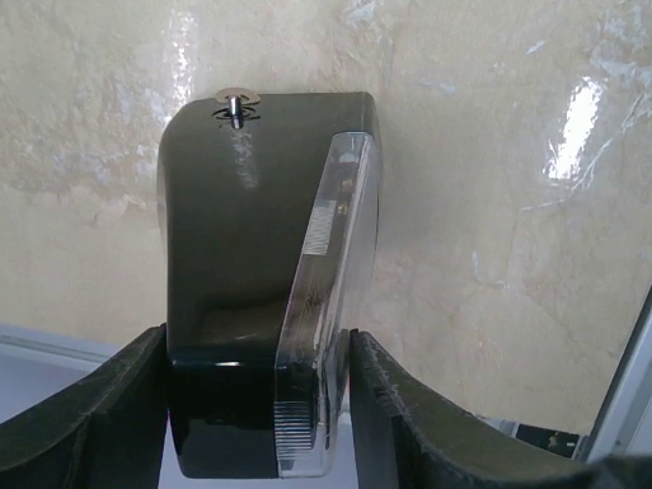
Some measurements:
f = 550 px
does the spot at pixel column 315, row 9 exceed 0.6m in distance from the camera Nope.
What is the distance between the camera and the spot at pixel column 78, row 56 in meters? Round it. 0.30m.
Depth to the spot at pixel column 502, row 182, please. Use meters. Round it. 0.30m.
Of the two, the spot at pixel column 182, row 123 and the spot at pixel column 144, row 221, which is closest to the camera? The spot at pixel column 182, row 123.
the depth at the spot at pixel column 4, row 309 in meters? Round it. 0.37m.
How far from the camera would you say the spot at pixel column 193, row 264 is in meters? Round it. 0.15m.
